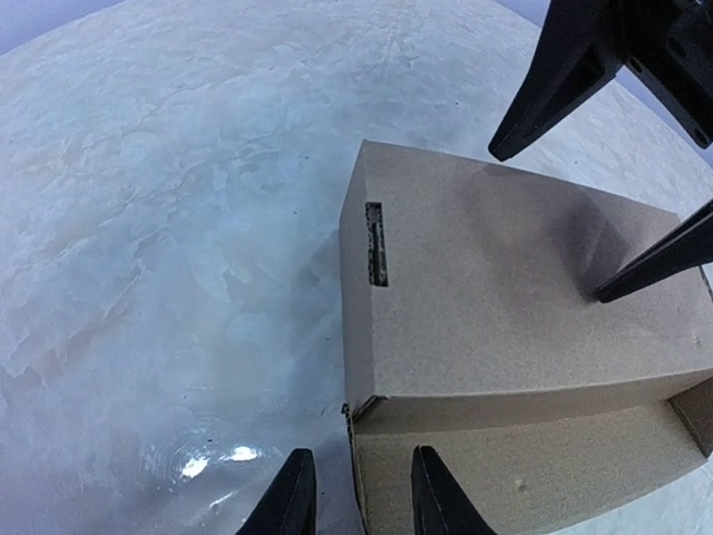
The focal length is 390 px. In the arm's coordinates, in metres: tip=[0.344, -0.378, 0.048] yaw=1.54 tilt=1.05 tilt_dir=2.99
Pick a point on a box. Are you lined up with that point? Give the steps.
Box: at (484, 357)
Spot straight below the gripper: (341, 472)
Error right in the image ≈ 0.030 m
Error up in the image ≈ 0.025 m
Image right, in the arm's axes = (cos(yaw), sin(yaw)) = (cos(1.54), sin(1.54)) = (0.031, 1.000)
Image up, in the arm's axes = (-sin(yaw), cos(yaw)) = (-1.000, 0.031)
Move = error right × image right + error up × image up = 0.030 × (0.031, 1.000) + 0.025 × (-1.000, 0.031) = (-0.024, 0.031) m
Goal = tip + move = (0.344, -0.378) + (-0.024, 0.031) = (0.320, -0.347) m
Length of the move = √((-0.024)² + 0.031²) = 0.039 m
Lined up (within 0.02 m)? 0.039 ≥ 0.02, so no
